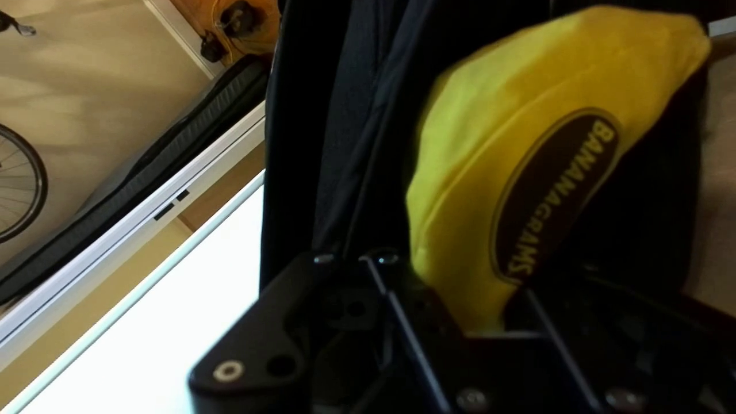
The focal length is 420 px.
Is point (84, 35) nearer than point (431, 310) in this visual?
No

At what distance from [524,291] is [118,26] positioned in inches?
134.30

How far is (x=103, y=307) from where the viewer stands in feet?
6.118

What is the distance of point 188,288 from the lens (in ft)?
2.182

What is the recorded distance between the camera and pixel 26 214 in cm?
243.1

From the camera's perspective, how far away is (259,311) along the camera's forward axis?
0.099 metres

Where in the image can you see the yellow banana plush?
(552,75)

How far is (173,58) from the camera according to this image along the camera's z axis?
295.1cm

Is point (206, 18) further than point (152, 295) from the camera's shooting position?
Yes

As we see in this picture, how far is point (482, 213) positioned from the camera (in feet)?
0.351

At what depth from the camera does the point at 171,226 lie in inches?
80.30

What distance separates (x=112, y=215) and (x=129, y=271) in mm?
366

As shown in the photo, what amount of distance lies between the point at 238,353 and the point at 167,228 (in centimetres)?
216.1

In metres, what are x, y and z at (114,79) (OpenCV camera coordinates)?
(-1.678, -0.843, 2.768)

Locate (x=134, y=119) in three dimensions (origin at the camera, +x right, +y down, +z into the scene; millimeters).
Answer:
(-1566, -585, 2797)

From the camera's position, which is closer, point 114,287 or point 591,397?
point 591,397

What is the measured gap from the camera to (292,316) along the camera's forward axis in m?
0.098

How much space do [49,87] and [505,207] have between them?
3.252m
